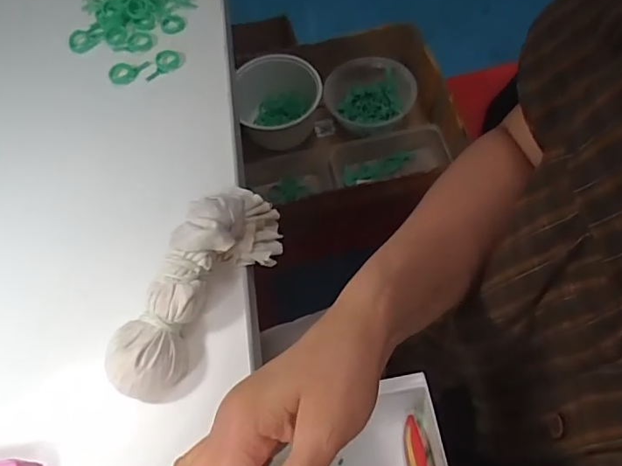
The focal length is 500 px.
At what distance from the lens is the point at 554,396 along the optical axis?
0.863ft

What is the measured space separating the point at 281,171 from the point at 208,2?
0.858ft

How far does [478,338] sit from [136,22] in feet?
1.512

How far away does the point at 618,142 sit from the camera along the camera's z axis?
0.651 ft

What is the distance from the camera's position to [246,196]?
383 mm

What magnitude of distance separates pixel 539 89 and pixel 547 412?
18.2 centimetres

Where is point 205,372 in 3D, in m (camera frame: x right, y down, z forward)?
(-0.073, 0.096, 0.348)

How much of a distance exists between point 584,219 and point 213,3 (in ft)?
1.536

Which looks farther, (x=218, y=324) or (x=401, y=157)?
(x=401, y=157)

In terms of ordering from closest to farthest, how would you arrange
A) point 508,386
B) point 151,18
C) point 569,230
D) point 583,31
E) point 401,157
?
point 569,230 → point 583,31 → point 508,386 → point 151,18 → point 401,157

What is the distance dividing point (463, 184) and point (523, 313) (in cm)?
10.0

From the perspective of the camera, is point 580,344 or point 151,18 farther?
point 151,18

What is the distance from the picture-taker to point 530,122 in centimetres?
30.0

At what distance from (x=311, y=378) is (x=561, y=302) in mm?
127

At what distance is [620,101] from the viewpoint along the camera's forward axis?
0.196m

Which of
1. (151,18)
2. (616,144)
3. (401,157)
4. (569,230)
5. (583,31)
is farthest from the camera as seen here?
(401,157)

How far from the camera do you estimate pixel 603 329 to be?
0.723 feet

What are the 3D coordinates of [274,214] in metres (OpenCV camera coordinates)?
(-0.028, -0.014, 0.391)

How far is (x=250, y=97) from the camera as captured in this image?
768mm

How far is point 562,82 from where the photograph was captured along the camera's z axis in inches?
10.41

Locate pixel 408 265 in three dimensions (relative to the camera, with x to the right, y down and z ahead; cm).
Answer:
(5.3, 1.8, 27.0)

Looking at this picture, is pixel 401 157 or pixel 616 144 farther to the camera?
pixel 401 157

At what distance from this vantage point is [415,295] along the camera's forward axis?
273mm
